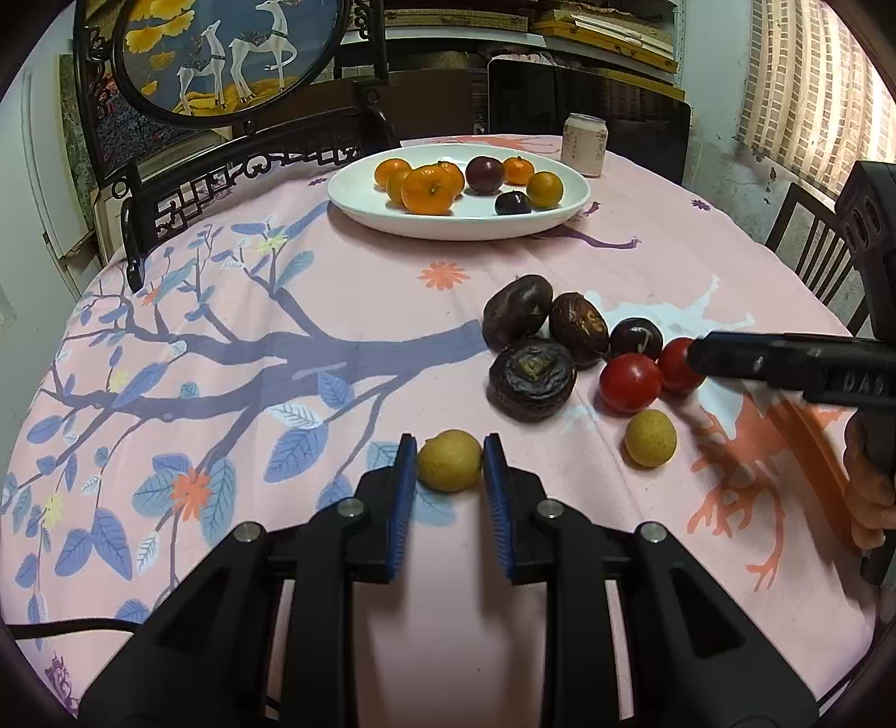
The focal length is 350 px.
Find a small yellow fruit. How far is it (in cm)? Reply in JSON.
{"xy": [449, 459], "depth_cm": 12.4}
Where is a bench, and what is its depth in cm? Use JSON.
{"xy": [393, 314], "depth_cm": 20.5}
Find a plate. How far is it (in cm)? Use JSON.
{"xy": [357, 194], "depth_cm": 31.8}
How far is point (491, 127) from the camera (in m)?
0.989
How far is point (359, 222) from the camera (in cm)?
25.7
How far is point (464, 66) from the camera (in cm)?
90.4
